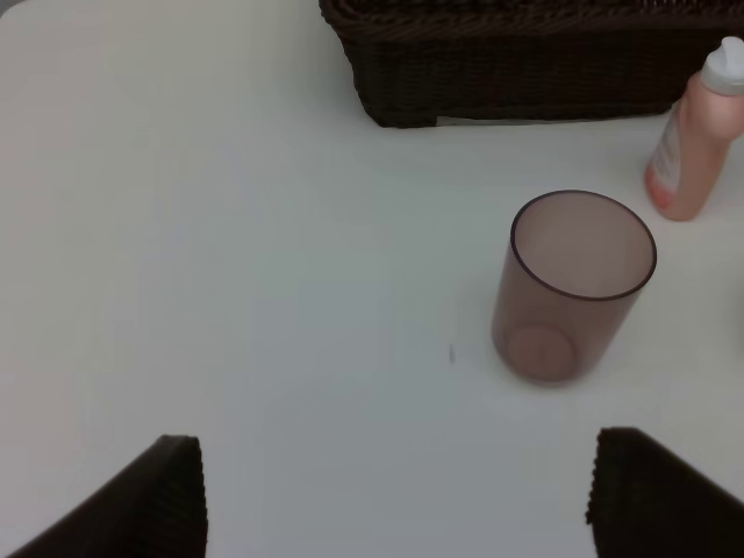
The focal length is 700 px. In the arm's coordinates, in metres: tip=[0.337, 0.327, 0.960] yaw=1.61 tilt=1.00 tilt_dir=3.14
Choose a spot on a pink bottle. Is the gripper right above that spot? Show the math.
Pink bottle: pixel (694, 140)
Spot straight below the gripper: below the image
Offset right in the image ≈ 0.202 m
Offset up in the image ≈ 0.266 m
Image right, in the arm's axes = (cos(yaw), sin(yaw)) = (cos(1.61), sin(1.61)) = (-0.039, 0.999)
Image up, in the arm's axes = (-sin(yaw), cos(yaw)) = (-0.999, -0.039)
Move = offset right · image right + offset up · image up = 0.202 · (-0.039, 0.999) + 0.266 · (-0.999, -0.039) = (-0.274, 0.191) m
New position = tip + move = (0.337, 0.327) + (-0.274, 0.191) = (0.063, 0.518) m
Distance to move = √((-0.274)² + 0.191²) = 0.334 m
Lined up (within 0.02 m)? 0.334 ≥ 0.02, so no
